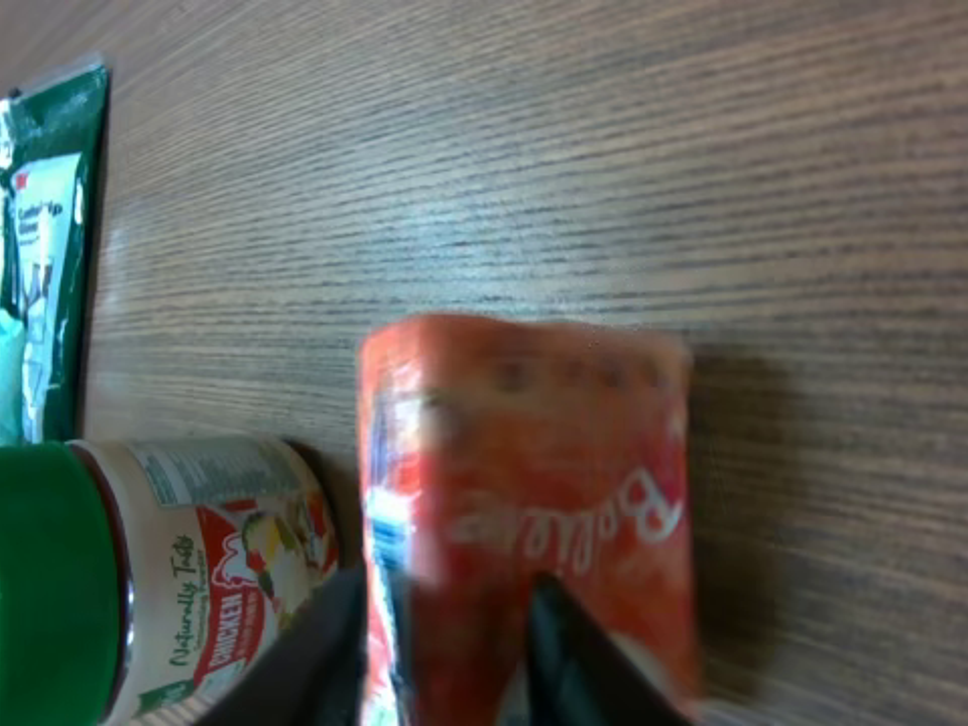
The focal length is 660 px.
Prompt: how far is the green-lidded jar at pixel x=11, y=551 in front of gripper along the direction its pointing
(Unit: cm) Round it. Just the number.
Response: 2

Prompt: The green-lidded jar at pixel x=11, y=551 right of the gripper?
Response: no

